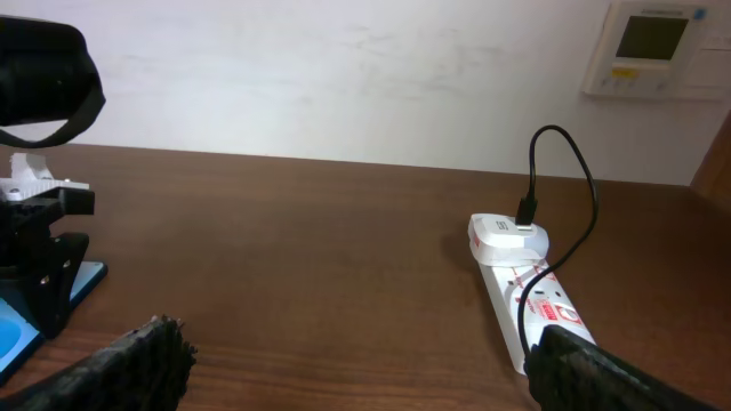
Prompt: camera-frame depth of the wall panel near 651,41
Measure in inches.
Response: About 20.4 inches.

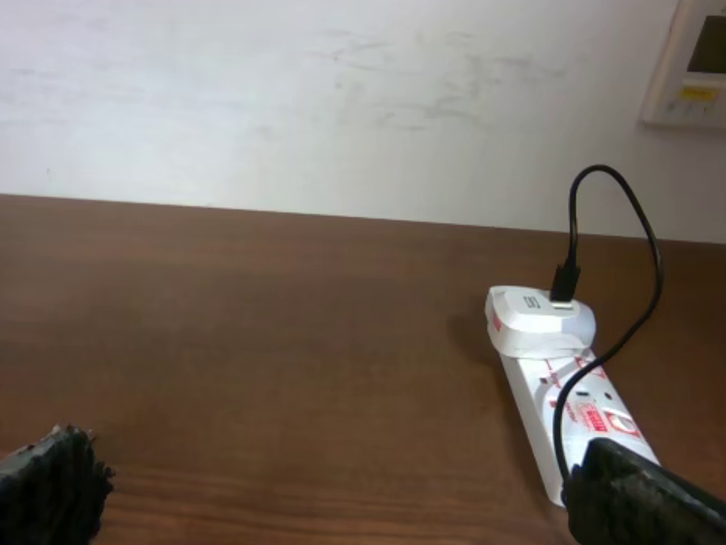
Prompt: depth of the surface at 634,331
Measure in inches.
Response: About 17.9 inches.

